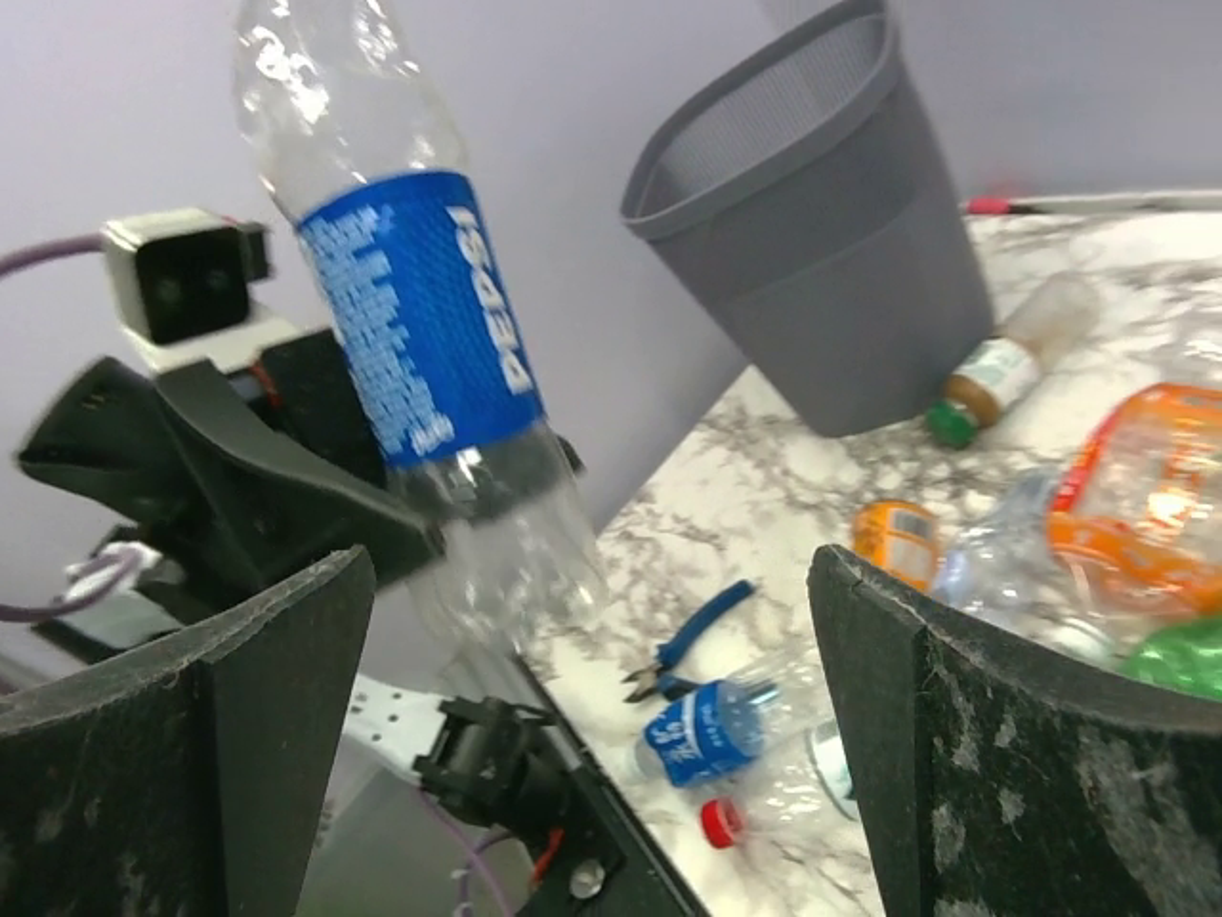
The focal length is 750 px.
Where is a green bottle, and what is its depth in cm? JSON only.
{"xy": [1177, 658], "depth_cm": 39.3}
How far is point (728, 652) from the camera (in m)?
0.66
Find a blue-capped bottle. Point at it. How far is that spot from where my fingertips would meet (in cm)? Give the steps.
Where the fingertips would meet: at (587, 562), depth ≈ 14.9 cm
Blue-capped bottle: at (354, 138), depth ≈ 19.8 cm
Ahead = object depth - fingertip depth = 19.8 - 14.9 = 4.9 cm
Right of the fingertips ≈ -6.4 cm
Down from the fingertips ≈ -10.6 cm
Total distance = √(ahead² + right² + down²) = √(4.9² + (-6.4)² + (-10.6)²) = 13.3 cm
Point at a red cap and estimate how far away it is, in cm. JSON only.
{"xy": [722, 826], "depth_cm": 51.1}
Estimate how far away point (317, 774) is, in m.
0.12
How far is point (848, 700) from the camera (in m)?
0.12
